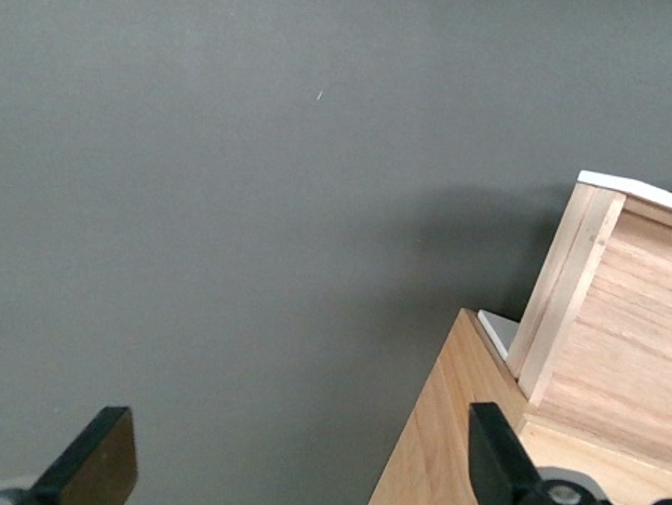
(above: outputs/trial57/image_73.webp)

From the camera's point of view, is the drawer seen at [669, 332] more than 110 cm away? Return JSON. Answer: {"result": false}
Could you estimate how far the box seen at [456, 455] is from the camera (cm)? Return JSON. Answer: {"result_cm": 47.4}
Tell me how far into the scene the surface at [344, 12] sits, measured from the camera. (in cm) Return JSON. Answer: {"result_cm": 51.3}
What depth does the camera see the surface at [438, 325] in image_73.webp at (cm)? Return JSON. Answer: {"result_cm": 59.7}
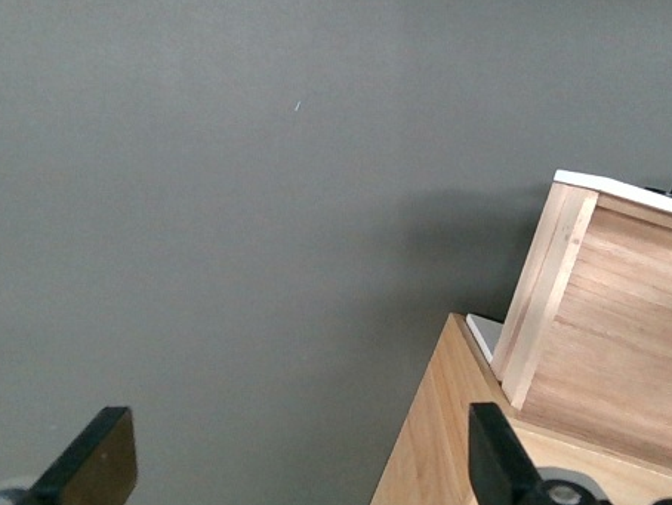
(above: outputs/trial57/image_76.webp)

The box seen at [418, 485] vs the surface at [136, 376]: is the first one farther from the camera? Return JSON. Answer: {"result": false}
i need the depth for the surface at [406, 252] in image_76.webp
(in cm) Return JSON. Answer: {"result_cm": 57.3}
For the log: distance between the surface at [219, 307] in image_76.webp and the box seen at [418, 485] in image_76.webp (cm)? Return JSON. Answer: {"result_cm": 25.5}
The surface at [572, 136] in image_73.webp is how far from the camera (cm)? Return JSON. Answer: {"result_cm": 54.2}
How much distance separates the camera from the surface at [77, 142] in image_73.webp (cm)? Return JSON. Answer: {"result_cm": 54.8}
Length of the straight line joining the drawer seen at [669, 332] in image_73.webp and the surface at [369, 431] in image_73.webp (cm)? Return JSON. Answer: {"result_cm": 31.7}
